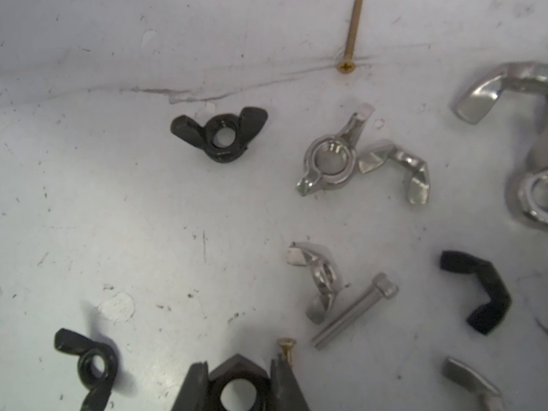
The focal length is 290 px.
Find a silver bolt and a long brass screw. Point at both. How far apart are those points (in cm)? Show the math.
Silver bolt: at (355, 311), depth ≈ 10.5 cm
Long brass screw: at (354, 32), depth ≈ 12.8 cm
Difference across the image ≈ 10.9 cm
Depth difference = 12.8 − 10.5 = 2.3 cm
Distance = √(difference across the image² + depth difference²) = √(10.9² + 2.3²) = 11.1 cm
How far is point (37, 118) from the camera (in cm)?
15.8
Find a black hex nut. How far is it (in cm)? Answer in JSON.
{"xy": [236, 400], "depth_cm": 10.9}
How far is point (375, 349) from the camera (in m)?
0.10
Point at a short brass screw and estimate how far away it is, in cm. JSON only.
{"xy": [285, 347], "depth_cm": 10.9}
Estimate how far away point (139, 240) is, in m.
0.13
